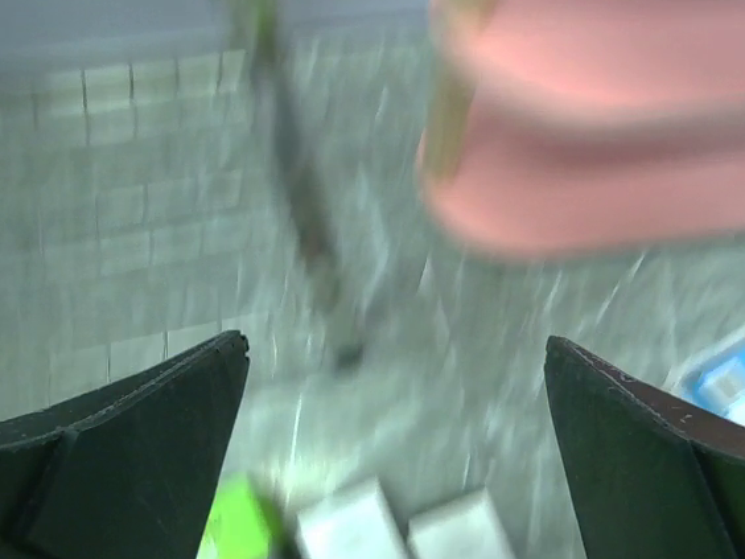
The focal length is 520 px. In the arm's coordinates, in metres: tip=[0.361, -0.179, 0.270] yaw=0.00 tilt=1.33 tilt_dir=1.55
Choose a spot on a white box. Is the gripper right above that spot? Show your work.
White box: pixel (460, 546)
Spot straight below the gripper: (375, 460)
Gap right in the picture ≈ 0.056 m
Gap up in the picture ≈ -0.056 m
Picture right, in the arm's axes = (cos(yaw), sin(yaw)) = (cos(0.00), sin(0.00)) = (1.000, 0.000)
Picture up, in the arm's axes = (-sin(yaw), cos(yaw)) = (0.000, 1.000)
Move = gap right * picture right + gap up * picture up = 0.056 * (1.000, 0.000) + (-0.056) * (0.000, 1.000) = (0.056, -0.056) m
Target = tip + move = (0.361, -0.179) + (0.056, -0.056) = (0.417, -0.235) m
Length of the move = sqrt(0.056^2 + (-0.056)^2) = 0.079 m
Lined up (within 0.02 m)? 0.079 >= 0.02, so no
